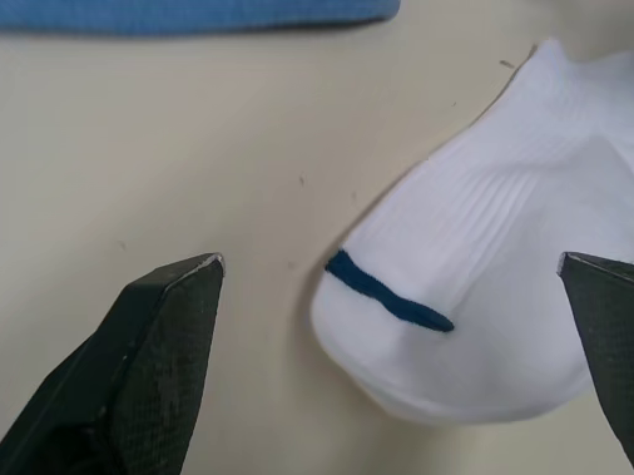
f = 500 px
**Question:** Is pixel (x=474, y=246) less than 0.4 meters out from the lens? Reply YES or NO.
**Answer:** YES

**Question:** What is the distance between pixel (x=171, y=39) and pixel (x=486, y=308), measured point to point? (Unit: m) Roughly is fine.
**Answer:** about 0.13 meters

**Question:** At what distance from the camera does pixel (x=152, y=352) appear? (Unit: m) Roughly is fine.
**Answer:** about 0.07 meters

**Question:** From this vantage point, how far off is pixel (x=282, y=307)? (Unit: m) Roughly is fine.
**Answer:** about 0.13 meters

